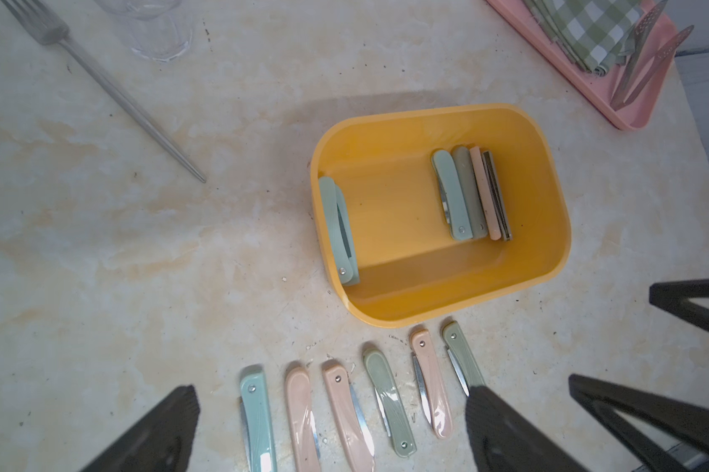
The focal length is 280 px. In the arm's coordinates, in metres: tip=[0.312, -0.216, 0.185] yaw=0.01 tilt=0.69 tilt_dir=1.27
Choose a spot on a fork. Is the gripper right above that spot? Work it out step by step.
Fork: pixel (45, 27)
Spot straight below the gripper: (272, 320)
Offset right in the image ≈ -0.205 m
Offset up in the image ≈ 0.239 m
Image right, in the arm's axes = (cos(yaw), sin(yaw)) = (cos(0.01), sin(0.01)) = (1.000, 0.010)
Image up, in the arm's axes = (-sin(yaw), cos(yaw)) = (-0.010, 1.000)
Move = offset right * image right + offset up * image up = -0.205 * (1.000, 0.010) + 0.239 * (-0.010, 1.000) = (-0.207, 0.237) m
Goal = tip + move = (0.312, -0.216) + (-0.207, 0.237) = (0.105, 0.021) m
Length of the move = sqrt((-0.207)^2 + 0.237^2) = 0.315 m
Lined up (within 0.02 m)? 0.315 >= 0.02, so no
